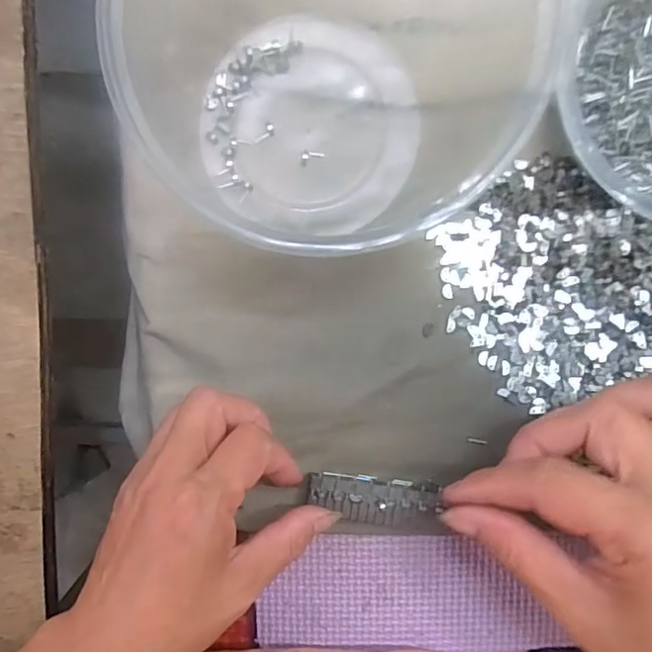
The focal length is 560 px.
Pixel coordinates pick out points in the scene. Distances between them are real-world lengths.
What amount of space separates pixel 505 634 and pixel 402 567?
0.06 meters

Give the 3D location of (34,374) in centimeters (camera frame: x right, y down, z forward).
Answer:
(-12.5, 2.0, 22.2)

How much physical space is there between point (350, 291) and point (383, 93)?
0.289 feet

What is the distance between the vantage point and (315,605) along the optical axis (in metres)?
0.26

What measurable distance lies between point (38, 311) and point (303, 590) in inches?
7.09

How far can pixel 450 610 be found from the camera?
0.27 m

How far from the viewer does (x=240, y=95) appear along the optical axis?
0.881 ft

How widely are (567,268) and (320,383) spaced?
12.0 centimetres

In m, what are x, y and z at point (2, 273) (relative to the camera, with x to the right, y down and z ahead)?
(-0.137, -0.022, 0.224)

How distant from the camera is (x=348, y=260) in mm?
265

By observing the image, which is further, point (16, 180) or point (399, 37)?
point (399, 37)

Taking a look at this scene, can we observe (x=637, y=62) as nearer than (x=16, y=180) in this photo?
No

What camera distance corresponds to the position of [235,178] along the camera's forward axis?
0.867 feet

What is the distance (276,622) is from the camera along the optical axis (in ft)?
0.84

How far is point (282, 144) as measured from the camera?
270mm

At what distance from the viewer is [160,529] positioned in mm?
194

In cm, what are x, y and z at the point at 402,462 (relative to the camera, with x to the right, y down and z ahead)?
(3.5, 6.6, 26.7)

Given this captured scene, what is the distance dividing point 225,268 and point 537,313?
0.468 feet

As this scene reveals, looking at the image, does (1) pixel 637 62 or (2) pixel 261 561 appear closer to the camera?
(2) pixel 261 561

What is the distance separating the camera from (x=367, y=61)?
27.8 cm

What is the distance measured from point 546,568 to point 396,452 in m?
0.08
